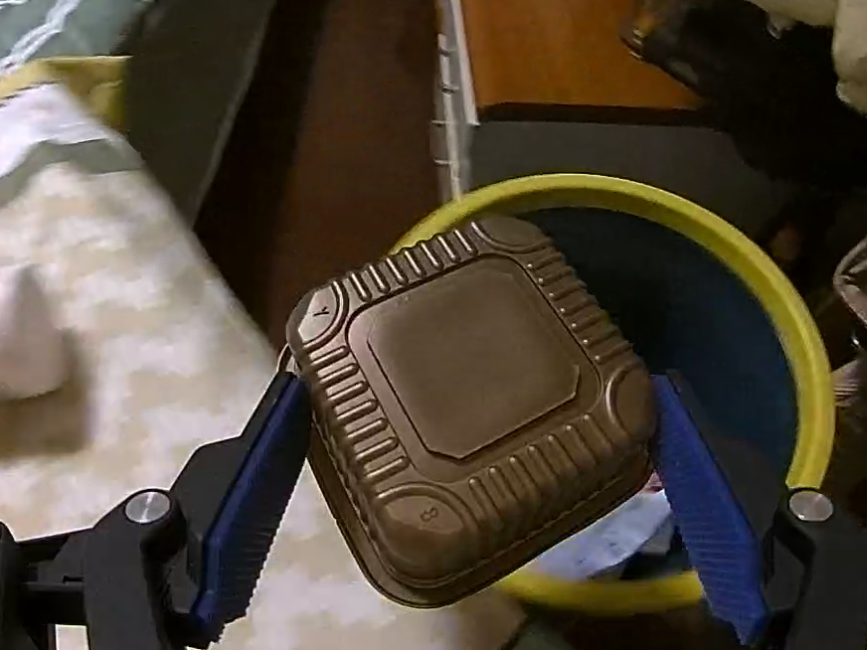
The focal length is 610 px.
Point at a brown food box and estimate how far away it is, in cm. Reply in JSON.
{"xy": [483, 403], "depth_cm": 10.3}
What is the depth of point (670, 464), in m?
0.097
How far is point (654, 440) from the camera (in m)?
0.104
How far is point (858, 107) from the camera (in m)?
0.287
